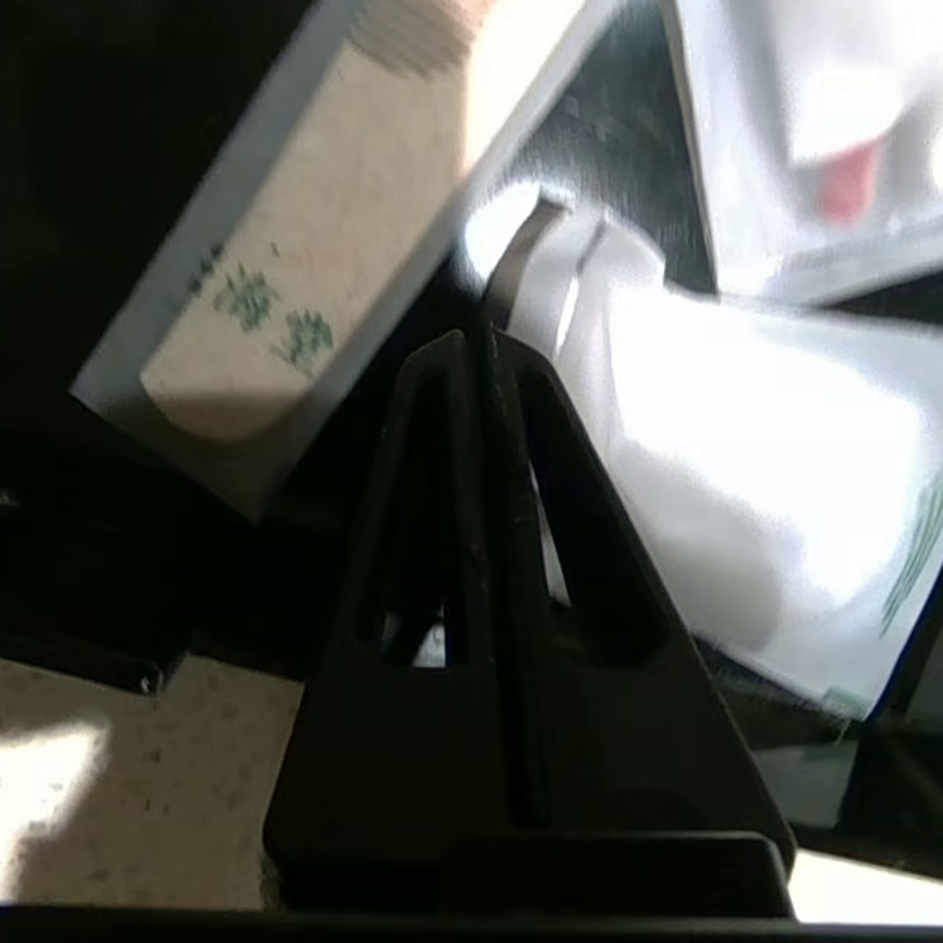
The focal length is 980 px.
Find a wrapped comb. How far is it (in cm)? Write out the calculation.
Pixel: (348, 194)
Edge pixels: (274, 70), (464, 203)
Size in pixels = sqrt((464 - 274)^2 + (203 - 70)^2) = 232 px
Real size ≈ 3.6 cm
Distance from the camera = focal length * real size / size in pixels = 980 * 3.6 / 232 = 15.2 cm
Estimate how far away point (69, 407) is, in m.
0.168
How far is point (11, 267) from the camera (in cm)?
16.4
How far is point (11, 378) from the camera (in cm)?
16.7
